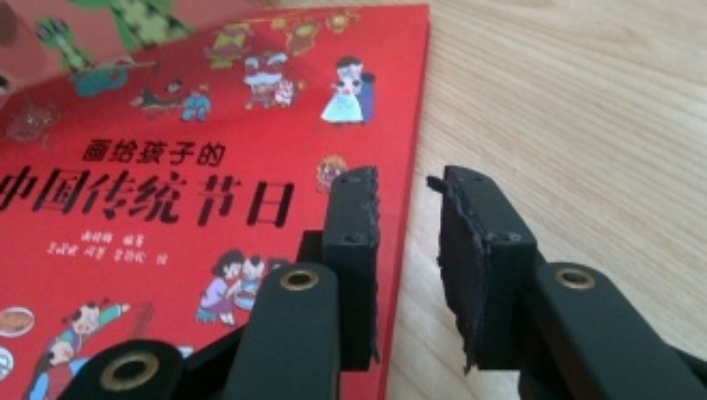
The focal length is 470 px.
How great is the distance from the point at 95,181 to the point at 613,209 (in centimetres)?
16.5

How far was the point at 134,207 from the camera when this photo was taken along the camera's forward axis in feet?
0.497

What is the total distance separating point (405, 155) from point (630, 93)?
81mm

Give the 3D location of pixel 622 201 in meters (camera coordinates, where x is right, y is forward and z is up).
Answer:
(0.079, 0.134, 0.000)

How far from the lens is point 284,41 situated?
0.178m

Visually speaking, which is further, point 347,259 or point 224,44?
point 224,44

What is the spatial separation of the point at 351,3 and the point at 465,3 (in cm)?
4.9

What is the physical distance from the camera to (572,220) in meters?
0.134

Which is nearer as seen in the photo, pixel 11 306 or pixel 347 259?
pixel 347 259

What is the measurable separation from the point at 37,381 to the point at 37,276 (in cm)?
3.2

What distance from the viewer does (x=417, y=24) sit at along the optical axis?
0.560 feet

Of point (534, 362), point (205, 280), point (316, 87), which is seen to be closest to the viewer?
point (534, 362)

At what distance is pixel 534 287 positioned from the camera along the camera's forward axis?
2.71 inches

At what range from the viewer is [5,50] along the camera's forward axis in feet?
0.462

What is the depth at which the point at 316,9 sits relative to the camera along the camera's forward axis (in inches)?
7.27

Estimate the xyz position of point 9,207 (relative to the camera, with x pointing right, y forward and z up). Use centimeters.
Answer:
(-11.6, 16.1, -0.2)

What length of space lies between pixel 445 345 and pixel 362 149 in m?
0.063

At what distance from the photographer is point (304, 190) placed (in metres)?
0.143

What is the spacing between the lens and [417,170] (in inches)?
5.99

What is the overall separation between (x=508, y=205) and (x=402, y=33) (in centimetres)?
10.9

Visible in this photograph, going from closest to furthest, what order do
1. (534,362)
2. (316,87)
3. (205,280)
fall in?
1. (534,362)
2. (205,280)
3. (316,87)

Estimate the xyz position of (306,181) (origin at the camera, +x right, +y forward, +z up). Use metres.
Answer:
(-0.014, 0.145, 0.006)

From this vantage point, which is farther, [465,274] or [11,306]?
[11,306]
